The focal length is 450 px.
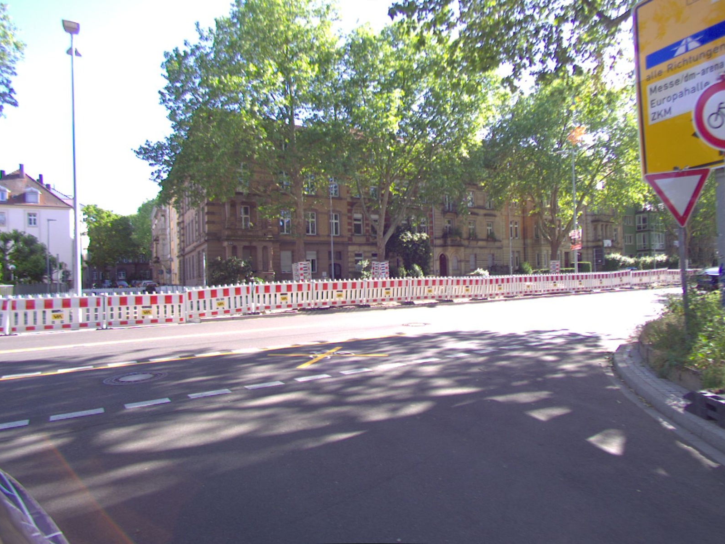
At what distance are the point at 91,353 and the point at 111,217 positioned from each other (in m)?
67.5

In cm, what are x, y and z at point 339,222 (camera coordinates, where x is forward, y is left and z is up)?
(4431, 222, 468)

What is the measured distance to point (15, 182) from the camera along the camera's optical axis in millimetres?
61260

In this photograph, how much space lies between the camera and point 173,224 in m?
61.5

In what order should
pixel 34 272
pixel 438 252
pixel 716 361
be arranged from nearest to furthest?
pixel 716 361
pixel 34 272
pixel 438 252

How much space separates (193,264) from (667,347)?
43830 millimetres

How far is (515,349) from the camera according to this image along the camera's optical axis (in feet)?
27.7

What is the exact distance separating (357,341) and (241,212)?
3112 cm

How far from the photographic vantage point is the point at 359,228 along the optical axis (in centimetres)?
4635

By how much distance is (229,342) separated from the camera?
10.1 meters

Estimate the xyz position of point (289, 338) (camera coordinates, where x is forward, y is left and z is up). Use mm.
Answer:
(10756, 1716, -1527)

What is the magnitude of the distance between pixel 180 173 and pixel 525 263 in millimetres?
44045

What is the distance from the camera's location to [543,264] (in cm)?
5755

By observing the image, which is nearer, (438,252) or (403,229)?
(403,229)

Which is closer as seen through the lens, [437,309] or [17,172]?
[437,309]

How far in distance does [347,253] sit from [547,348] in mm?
36727

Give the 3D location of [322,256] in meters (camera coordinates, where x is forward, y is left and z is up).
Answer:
(43.23, 3.75, 1.44)

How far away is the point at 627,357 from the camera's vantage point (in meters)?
7.15

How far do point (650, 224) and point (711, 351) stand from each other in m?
79.7

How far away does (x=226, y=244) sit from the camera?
36.0 meters

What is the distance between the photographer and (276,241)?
39736mm

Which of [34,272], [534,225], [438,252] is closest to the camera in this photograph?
[34,272]
